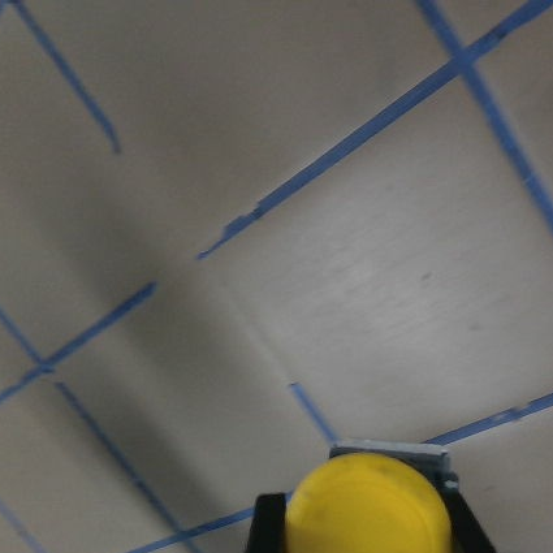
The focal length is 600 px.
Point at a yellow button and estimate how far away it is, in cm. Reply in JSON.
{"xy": [368, 526], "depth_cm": 13.5}
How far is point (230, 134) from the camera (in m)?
0.442
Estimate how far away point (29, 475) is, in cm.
71.1
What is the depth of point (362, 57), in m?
0.389
